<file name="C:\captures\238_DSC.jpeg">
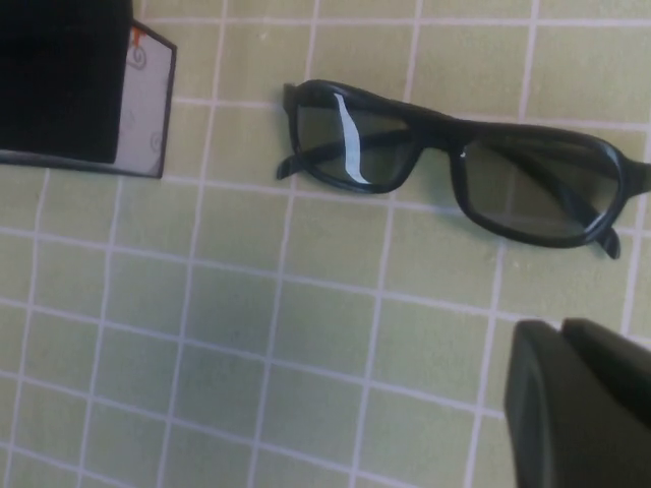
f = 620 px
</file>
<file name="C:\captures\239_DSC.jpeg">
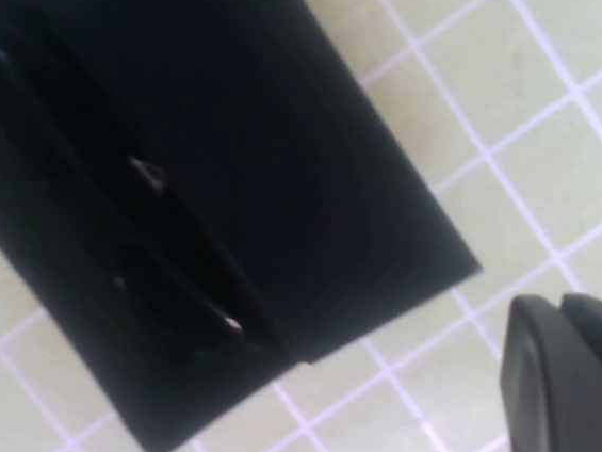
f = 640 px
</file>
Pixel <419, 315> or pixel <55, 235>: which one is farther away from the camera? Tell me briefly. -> My answer is pixel <419, 315>.
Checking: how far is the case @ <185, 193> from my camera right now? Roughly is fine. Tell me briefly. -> Approximately 21 centimetres.
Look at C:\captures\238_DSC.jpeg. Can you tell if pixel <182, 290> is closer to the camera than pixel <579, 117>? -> No
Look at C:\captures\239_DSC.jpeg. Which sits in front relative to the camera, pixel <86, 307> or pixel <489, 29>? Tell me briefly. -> I'd say pixel <86, 307>.
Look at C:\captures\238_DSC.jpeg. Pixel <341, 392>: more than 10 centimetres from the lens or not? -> Yes
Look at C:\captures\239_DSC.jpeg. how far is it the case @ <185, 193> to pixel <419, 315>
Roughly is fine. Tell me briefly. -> Around 11 centimetres.
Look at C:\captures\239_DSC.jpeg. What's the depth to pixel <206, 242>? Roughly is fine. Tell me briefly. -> About 21 centimetres from the camera.
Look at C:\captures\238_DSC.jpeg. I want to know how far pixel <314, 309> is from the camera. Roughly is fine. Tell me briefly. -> Roughly 29 centimetres from the viewpoint.
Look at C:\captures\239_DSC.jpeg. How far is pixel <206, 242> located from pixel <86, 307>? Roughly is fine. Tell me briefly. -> Estimated: 5 centimetres.
